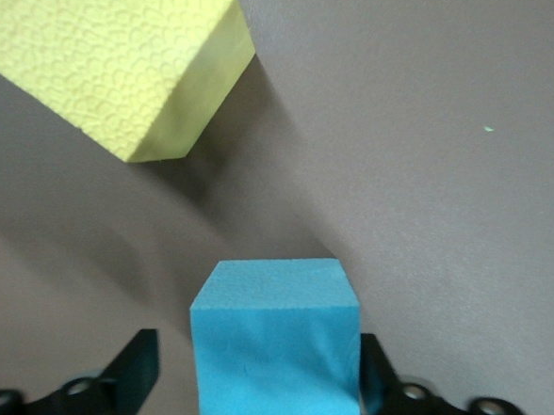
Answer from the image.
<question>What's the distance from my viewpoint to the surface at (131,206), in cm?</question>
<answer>Estimated at 17.9 cm.</answer>
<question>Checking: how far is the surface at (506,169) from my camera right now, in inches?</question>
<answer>6.7 in from the camera.</answer>
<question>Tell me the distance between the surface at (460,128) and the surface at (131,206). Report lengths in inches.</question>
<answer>Roughly 6.3 in in a straight line.</answer>
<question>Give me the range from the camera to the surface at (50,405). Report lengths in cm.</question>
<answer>I'd say 10.4 cm.</answer>
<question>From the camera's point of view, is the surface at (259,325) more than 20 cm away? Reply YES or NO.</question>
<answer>NO</answer>
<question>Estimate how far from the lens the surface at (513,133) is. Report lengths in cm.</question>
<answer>Depth: 16.7 cm.</answer>
